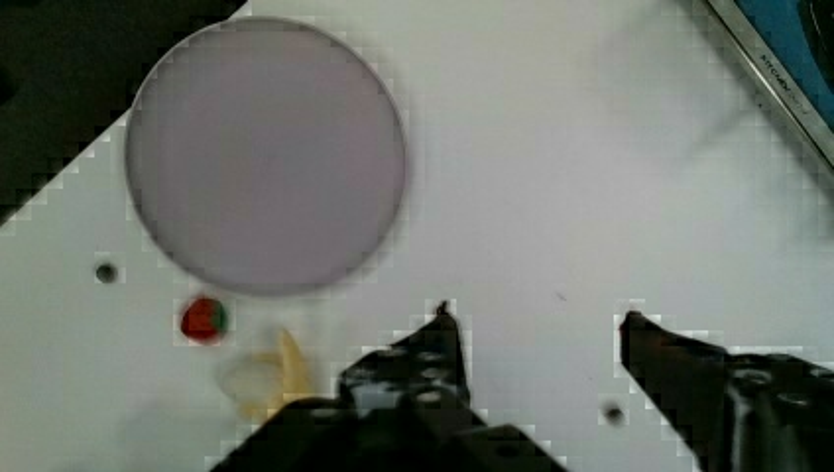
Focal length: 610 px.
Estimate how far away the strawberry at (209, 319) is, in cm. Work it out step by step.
Real size ≈ 4.0 cm
Edge pixels: (179, 319), (227, 319)
Size in pixels = 227 - 179 = 48 px
Depth = focal length × real size / size in pixels = 610 × 4.0 / 48 = 50.8 cm
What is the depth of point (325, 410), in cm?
10.4
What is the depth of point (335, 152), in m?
0.515
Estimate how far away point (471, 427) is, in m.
0.098
